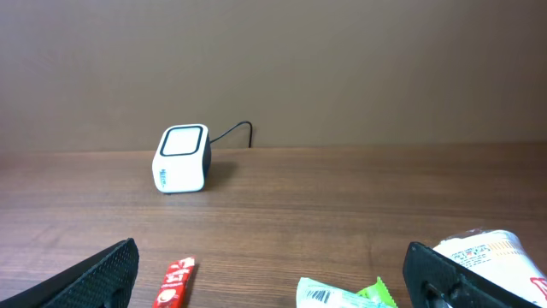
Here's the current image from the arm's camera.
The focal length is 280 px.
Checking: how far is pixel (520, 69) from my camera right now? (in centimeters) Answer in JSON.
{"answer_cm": 51.4}

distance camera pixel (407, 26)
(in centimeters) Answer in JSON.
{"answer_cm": 50.3}

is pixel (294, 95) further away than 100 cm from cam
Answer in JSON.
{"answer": false}

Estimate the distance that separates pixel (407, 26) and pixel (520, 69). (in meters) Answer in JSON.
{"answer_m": 0.230}

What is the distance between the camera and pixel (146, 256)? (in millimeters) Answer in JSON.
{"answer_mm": 360}

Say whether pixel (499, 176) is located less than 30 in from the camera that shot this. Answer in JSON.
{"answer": true}

